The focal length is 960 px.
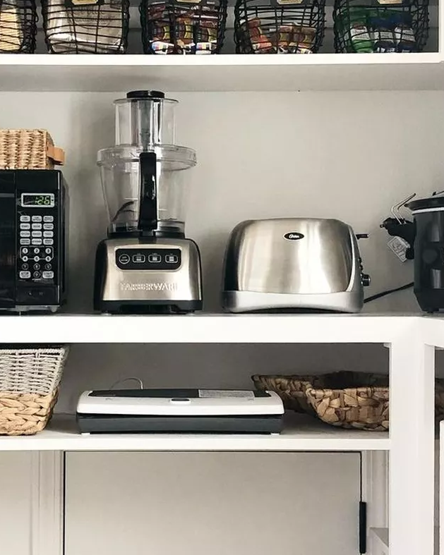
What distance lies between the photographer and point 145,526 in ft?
6.74

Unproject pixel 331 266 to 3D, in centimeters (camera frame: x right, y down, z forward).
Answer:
(21, -2, 189)

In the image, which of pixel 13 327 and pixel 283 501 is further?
pixel 283 501

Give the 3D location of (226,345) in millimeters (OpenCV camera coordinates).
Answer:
(10, 154, 2165)

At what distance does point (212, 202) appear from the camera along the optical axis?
7.11ft

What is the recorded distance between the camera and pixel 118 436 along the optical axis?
68.1 inches

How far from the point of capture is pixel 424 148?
7.23 ft

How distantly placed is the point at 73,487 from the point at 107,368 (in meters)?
0.27

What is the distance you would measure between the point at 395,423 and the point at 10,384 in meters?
0.70

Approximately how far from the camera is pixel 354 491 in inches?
81.8

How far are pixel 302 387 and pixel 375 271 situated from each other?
0.40m

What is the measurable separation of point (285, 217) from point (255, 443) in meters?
0.58

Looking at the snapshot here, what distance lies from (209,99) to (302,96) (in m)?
0.21

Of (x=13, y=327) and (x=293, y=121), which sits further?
(x=293, y=121)

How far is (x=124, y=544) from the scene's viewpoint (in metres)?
2.05

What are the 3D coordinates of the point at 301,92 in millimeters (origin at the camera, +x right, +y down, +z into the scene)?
(178, -416, 2184)

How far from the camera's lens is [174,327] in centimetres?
172

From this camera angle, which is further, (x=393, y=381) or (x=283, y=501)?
(x=283, y=501)

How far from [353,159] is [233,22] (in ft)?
1.33

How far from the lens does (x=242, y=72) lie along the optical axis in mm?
1958

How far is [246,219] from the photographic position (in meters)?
2.16
